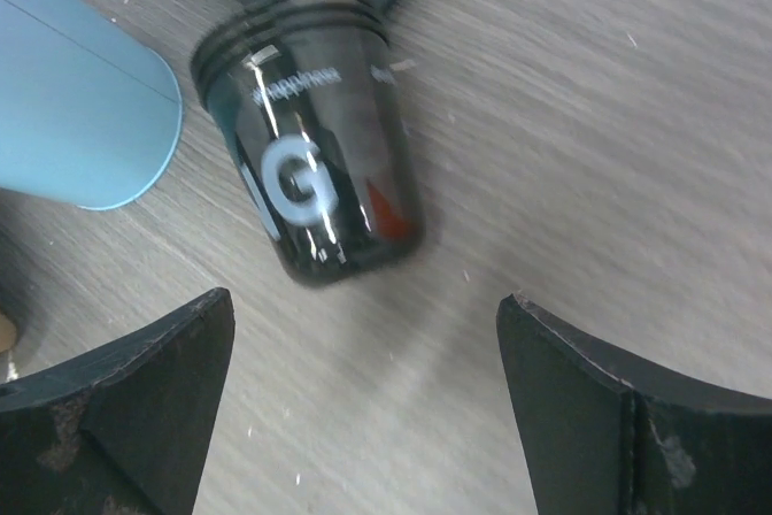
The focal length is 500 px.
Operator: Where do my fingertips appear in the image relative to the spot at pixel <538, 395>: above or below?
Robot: In the image, the fingertips are above the spot at pixel <538, 395>.
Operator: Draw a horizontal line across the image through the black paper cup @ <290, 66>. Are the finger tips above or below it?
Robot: In the image, the finger tips are below the black paper cup @ <290, 66>.
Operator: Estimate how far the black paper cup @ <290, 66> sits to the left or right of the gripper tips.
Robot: About 27 mm left, I think.
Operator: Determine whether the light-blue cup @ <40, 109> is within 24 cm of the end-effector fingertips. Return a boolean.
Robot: True
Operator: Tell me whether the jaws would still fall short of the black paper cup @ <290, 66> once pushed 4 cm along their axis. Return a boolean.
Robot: True
